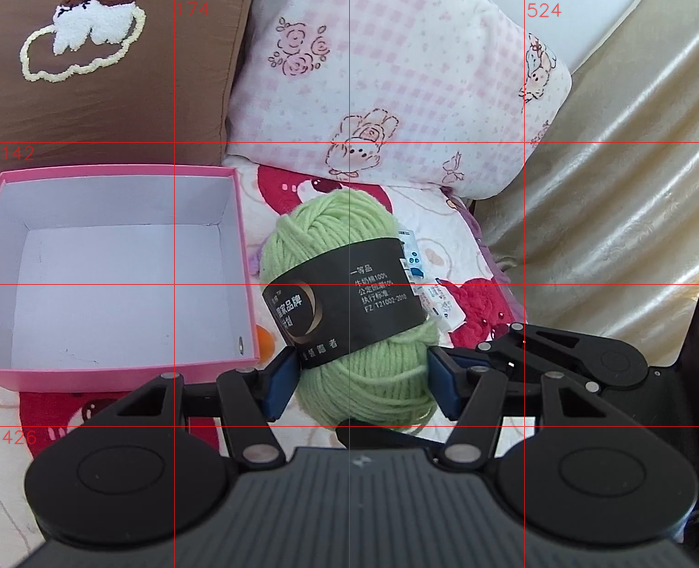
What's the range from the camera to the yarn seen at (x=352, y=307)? approx. 13.1 centimetres
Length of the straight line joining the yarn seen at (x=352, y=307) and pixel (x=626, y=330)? approx. 77.5 centimetres
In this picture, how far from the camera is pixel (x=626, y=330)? approx. 58.3 centimetres
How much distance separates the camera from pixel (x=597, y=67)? approx. 56.1 centimetres
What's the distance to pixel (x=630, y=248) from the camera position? approx. 58.1 centimetres
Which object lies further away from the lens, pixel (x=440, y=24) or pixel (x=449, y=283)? pixel (x=449, y=283)
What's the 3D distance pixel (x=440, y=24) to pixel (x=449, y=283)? approx. 40.0 centimetres
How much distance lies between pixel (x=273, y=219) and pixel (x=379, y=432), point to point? approx. 38.3 centimetres
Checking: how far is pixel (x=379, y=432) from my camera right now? approx. 12.2 centimetres
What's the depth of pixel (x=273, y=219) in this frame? approx. 45.8 centimetres
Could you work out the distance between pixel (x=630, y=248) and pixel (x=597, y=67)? approx. 46.5 centimetres
